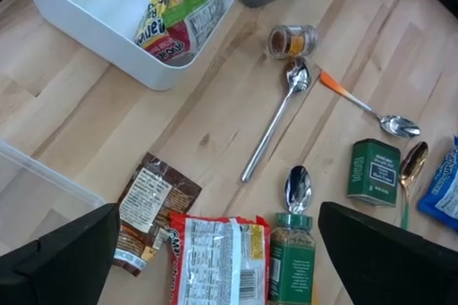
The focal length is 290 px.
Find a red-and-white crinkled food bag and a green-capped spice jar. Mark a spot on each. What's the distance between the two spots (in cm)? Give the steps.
Red-and-white crinkled food bag: at (220, 245), depth ≈ 31.1 cm
Green-capped spice jar: at (292, 238), depth ≈ 32.6 cm
Difference across the image ≈ 8.2 cm
Depth difference = 32.6 - 31.1 = 1.5 cm
Total distance = √(difference across the image² + depth difference²) = √(8.2² + 1.5²) = 8.3 cm
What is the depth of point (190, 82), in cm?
36.5
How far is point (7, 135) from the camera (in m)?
0.301
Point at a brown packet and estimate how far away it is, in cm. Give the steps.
Location: (160, 192)
Opposite edges: (114, 264), (175, 169)
Span in the image = √((175 - 114)² + (264 - 169)²) = 113 px
True span ≈ 11.9 cm
Distance = focal length × true span / span in the image = 290 × 11.9 / 113 = 30.5 cm
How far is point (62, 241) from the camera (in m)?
0.074
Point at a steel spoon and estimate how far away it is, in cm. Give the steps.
Location: (397, 125)
Opposite edges: (321, 82), (416, 136)
Span in the image = √((416 - 321)² + (136 - 82)²) = 109 px
True span ≈ 16.1 cm
Distance = focal length × true span / span in the image = 290 × 16.1 / 109 = 42.8 cm
